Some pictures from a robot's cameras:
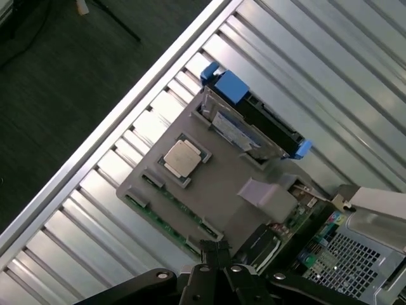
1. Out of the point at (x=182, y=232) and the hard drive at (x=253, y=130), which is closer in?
The hard drive at (x=253, y=130).
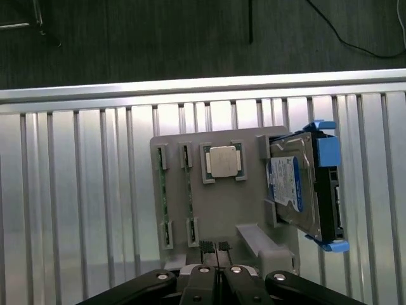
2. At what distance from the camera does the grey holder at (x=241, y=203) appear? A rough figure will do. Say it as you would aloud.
Thirty-seven centimetres.
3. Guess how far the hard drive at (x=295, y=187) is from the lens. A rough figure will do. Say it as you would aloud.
Twenty-seven centimetres.
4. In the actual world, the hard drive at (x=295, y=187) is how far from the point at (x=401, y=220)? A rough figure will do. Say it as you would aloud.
Twenty-five centimetres.
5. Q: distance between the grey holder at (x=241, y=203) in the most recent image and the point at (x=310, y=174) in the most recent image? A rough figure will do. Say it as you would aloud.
Fifteen centimetres.
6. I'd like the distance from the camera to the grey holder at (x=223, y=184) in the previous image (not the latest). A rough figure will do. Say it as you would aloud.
Thirty-seven centimetres.
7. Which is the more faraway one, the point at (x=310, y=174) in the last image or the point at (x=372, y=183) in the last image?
The point at (x=372, y=183) in the last image.
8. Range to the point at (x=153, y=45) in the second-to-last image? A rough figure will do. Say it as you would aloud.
One hundred twenty-four centimetres.
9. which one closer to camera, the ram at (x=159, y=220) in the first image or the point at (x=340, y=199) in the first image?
The point at (x=340, y=199) in the first image.
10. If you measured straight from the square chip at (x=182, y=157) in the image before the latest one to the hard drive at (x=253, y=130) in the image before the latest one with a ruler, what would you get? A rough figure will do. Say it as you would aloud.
Fifteen centimetres.
